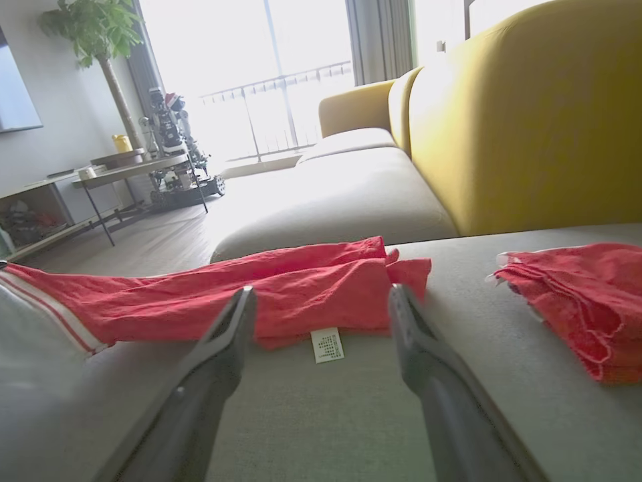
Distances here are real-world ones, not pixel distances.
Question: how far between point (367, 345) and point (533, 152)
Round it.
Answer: approx. 0.5 metres

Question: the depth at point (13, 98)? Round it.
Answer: approx. 2.4 metres

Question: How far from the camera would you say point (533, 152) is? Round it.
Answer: approx. 0.6 metres

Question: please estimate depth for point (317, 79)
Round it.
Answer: approx. 3.9 metres

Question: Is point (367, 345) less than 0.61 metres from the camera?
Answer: yes

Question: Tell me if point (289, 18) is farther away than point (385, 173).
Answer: yes

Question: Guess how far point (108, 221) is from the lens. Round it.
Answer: approx. 3.1 metres

